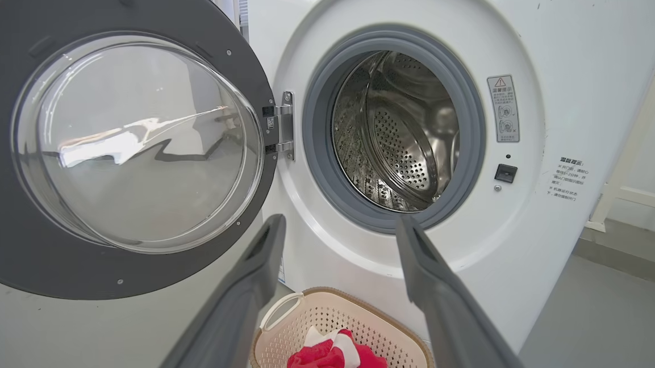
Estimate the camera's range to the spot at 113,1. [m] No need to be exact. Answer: 0.33 meters
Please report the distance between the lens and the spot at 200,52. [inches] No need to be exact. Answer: 16 inches
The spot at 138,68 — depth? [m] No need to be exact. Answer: 0.36 meters
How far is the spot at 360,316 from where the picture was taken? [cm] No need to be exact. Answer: 56 centimeters
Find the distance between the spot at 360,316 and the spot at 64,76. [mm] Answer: 597 millimeters
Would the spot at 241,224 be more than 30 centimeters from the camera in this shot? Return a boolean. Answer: true
